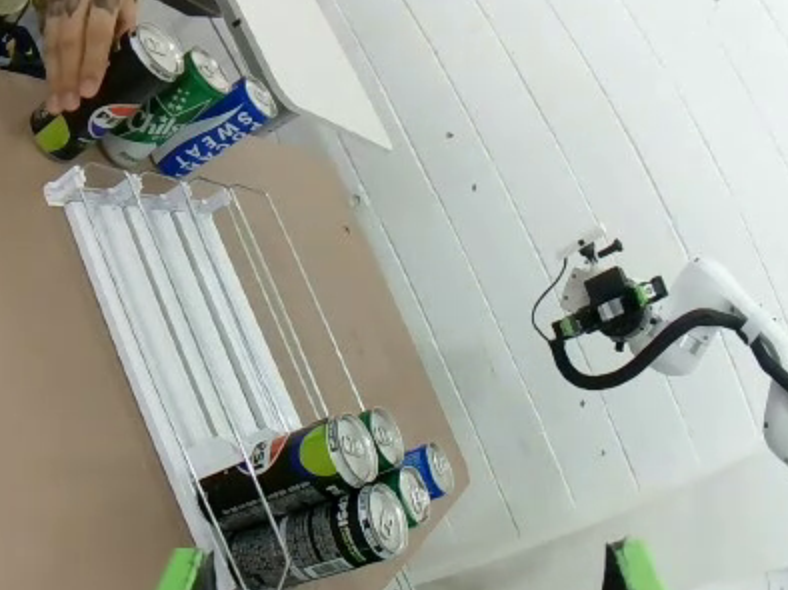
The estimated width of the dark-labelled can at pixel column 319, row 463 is 5 cm.
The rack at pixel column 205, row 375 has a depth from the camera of 64 cm.
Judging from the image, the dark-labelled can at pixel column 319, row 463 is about 13 cm long.
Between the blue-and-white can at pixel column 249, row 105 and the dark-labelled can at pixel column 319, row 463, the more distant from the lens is the blue-and-white can.
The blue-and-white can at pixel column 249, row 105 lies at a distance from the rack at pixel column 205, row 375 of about 26 cm.
